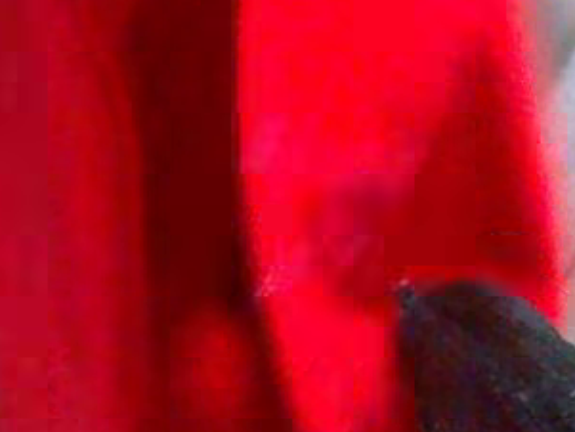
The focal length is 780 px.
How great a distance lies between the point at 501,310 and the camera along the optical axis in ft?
0.279

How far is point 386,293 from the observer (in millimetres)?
103

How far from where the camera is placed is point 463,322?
0.281 ft

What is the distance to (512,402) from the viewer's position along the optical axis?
0.239ft

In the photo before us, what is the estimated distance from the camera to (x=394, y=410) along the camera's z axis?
3.85 inches
